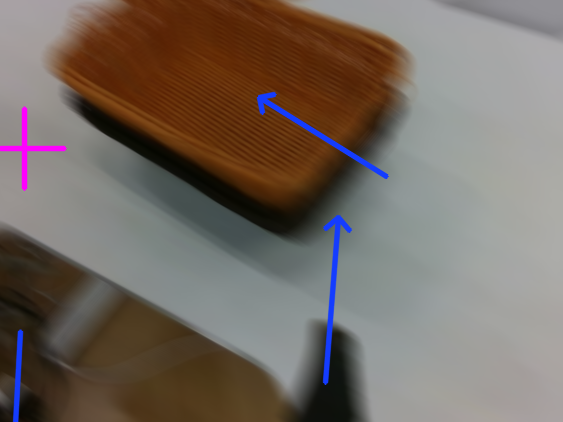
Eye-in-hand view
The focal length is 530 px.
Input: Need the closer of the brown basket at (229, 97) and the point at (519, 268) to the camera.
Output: point at (519, 268)
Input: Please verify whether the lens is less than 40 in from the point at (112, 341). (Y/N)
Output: N
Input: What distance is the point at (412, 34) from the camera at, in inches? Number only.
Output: 28.6
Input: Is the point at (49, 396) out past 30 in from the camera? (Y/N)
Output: Y
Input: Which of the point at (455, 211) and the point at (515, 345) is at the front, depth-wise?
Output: point at (515, 345)
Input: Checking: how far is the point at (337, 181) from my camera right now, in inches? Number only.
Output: 19.0
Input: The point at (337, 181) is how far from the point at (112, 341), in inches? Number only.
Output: 45.1
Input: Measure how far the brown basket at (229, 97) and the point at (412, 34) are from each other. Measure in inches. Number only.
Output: 11.1
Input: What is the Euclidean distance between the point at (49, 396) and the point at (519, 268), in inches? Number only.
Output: 49.0
